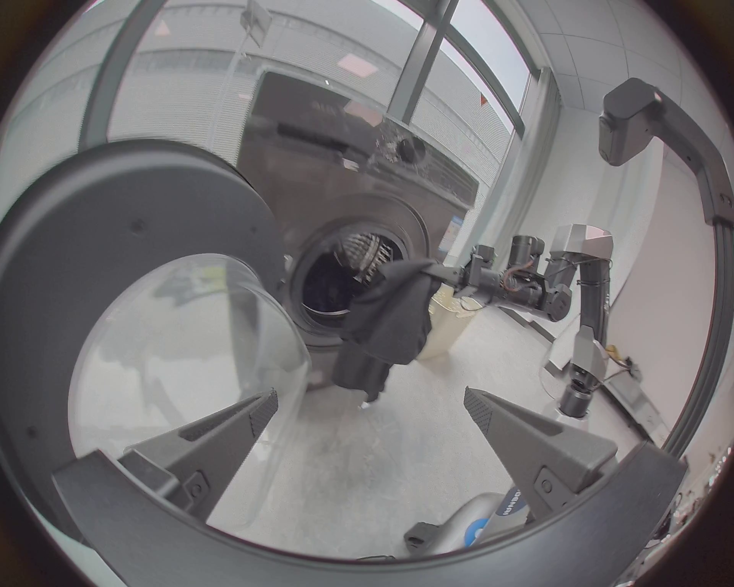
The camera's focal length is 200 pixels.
[request] please estimate depth for the spot at pixel (423, 424)
A. 69.6 cm
B. 36.8 cm
[reply] A.
[request] In this picture, how far from the camera is the spot at pixel (481, 366)?
A. 62.1 cm
B. 209.6 cm
C. 114.1 cm
D. 33.8 cm
[reply] C.
[request] How far is the spot at pixel (465, 455) from where the picture was taken?
A. 110.3 cm
B. 59.9 cm
[reply] B.
[request] Between the spot at pixel (215, 253) and the spot at pixel (377, 184), which is at greater depth?
A. the spot at pixel (215, 253)
B. the spot at pixel (377, 184)
[reply] B.
[request] Range to the spot at pixel (316, 235)?
A. 17.7 cm
B. 37.2 cm
[reply] B.
